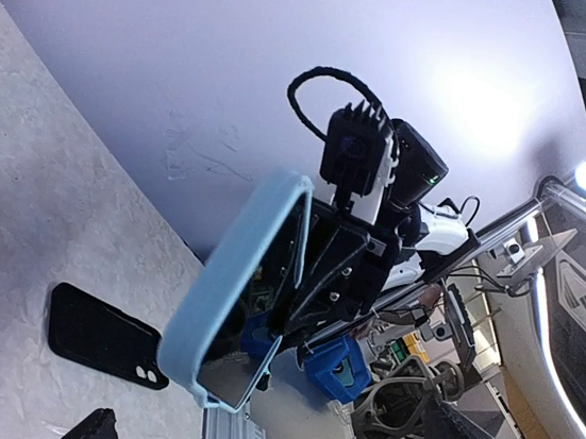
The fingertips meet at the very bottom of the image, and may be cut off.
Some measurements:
Reaching the light blue case at column 190, row 333 means the fingers travel 19 millimeters to the left, 29 millimeters up and 7 millimeters forward.
Seen from the camera, the phone at column 90, row 333 lies at a depth of 326 millimeters.
Relative to the jaws, the side-to-side position of the phone at column 90, row 333 is 167 millimeters to the left.
